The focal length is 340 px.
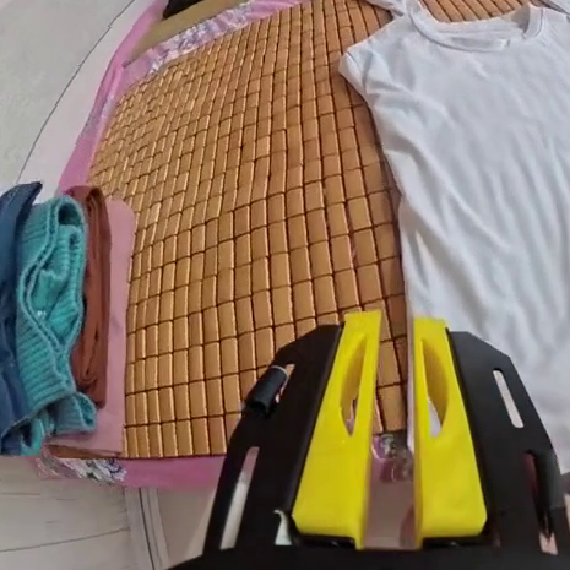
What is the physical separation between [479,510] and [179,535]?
136.5 centimetres

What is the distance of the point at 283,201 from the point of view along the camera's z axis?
1.512 ft

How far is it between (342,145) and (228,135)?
0.229 meters

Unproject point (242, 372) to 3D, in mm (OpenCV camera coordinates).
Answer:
(-53, 100, 405)

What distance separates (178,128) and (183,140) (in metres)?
0.054

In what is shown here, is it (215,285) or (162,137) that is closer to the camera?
(215,285)

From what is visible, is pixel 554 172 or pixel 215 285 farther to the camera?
pixel 215 285

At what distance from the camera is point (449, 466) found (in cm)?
6.1

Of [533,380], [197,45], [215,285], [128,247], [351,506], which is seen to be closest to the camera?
[351,506]

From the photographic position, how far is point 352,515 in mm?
58

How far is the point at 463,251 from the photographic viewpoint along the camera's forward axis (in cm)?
32.0

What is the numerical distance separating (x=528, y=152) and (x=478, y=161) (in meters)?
0.068

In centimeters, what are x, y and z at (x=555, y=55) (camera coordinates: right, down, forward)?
(39.3, -39.2, 36.9)

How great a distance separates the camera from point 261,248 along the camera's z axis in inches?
17.75

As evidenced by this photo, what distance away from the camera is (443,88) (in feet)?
1.382

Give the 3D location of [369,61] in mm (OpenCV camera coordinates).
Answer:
(111, -362, 488)

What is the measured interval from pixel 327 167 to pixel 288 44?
39.7cm

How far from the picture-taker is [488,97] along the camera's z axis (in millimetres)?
387

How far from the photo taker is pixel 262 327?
0.411 m

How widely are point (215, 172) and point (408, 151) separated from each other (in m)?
0.310

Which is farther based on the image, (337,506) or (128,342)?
(128,342)

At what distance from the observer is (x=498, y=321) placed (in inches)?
11.13

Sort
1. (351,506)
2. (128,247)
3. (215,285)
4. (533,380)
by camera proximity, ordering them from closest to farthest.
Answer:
1. (351,506)
2. (533,380)
3. (215,285)
4. (128,247)
